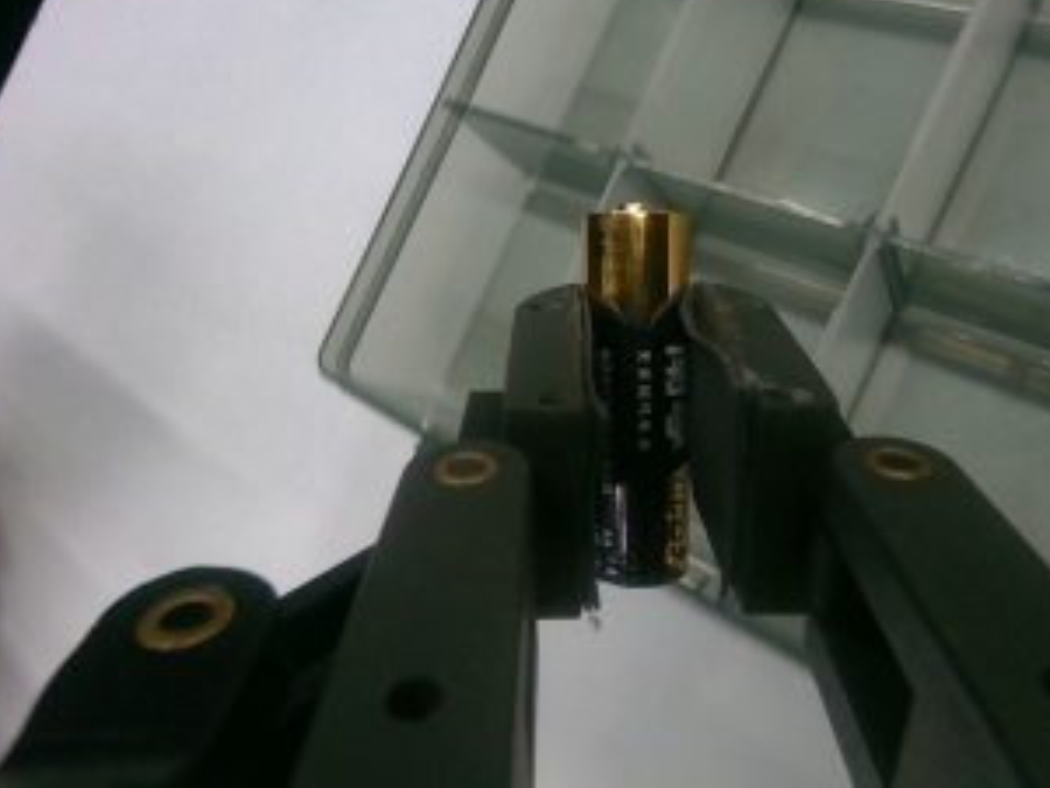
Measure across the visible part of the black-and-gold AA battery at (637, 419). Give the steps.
Actual size ≈ 4.7 cm
Edges: (637, 204), (637, 583)
Size in the image = 583 − 204 = 379 px
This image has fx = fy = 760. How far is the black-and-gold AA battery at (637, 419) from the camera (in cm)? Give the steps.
Distance = focal length × actual size / size in the image = 760 × 4.7 / 379 = 9.4 cm
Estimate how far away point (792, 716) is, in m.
0.144
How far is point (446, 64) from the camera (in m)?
0.217
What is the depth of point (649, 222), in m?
0.087
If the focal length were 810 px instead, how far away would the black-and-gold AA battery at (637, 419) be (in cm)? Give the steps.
Distance = focal length × actual size / size in the image = 810 × 4.7 / 379 = 10.0 cm
